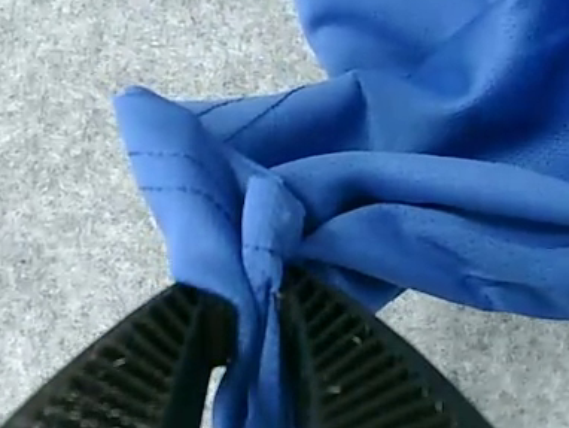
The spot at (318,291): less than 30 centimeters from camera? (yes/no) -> yes
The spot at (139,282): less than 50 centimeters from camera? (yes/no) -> yes
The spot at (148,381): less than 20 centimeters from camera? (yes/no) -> yes
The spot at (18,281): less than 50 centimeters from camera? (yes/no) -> yes
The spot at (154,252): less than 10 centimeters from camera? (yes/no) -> no
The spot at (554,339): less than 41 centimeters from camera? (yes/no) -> yes
